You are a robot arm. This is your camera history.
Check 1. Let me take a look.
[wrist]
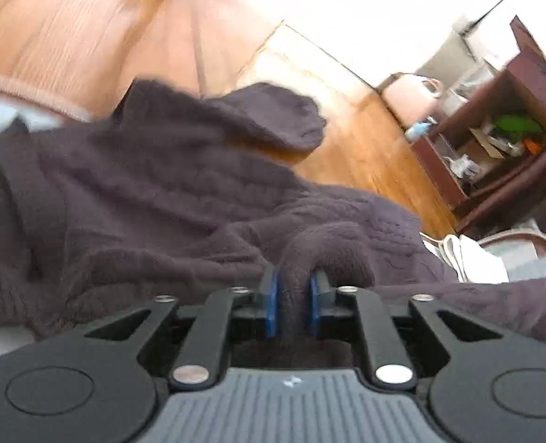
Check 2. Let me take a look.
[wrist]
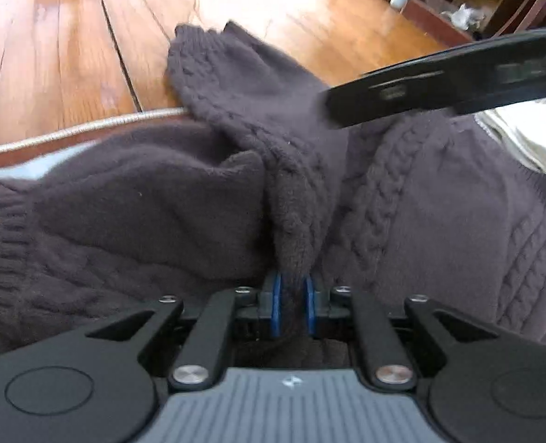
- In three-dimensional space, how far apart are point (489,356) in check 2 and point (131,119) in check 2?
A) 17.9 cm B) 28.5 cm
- B
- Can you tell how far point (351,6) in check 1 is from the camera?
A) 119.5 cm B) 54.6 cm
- A
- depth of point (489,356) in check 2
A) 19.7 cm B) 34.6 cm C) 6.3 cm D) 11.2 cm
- C
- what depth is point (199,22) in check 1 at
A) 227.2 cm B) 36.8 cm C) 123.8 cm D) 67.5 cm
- D
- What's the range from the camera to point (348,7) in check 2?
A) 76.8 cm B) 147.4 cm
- A
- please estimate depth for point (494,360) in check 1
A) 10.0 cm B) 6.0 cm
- B
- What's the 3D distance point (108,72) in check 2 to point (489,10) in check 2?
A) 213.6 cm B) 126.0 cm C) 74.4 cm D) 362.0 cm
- B
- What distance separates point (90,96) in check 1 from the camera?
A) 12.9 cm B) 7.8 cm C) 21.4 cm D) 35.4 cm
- D
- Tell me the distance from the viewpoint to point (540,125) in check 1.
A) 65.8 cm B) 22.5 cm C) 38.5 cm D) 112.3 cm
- D
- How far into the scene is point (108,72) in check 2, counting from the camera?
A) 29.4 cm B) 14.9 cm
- A
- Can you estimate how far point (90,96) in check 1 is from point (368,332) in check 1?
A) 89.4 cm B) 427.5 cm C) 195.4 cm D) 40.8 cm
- D
